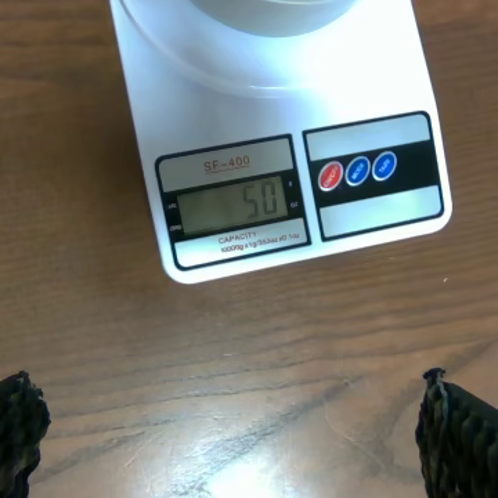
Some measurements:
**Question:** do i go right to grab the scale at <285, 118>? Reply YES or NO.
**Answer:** YES

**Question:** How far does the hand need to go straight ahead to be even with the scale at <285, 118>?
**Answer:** approx. 15.4 cm

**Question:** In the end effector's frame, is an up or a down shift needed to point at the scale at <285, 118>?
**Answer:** up

